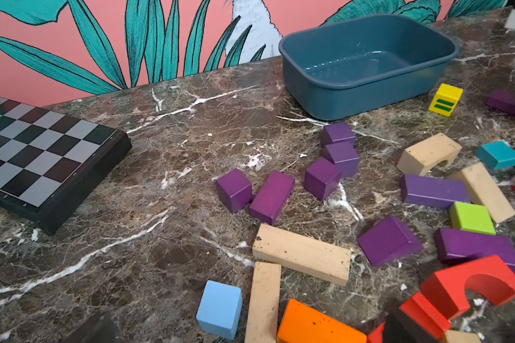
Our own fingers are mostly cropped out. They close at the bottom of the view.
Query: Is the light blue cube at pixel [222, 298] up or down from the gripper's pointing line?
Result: down
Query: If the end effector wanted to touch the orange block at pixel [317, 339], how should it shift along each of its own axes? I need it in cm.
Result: right by 5.1 cm, down by 10.5 cm and forward by 6.2 cm
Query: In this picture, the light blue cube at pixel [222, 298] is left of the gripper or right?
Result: left
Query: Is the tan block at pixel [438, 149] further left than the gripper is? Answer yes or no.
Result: no
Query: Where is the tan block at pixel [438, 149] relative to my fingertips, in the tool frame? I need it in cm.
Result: right by 22.0 cm, down by 3.7 cm and forward by 22.8 cm
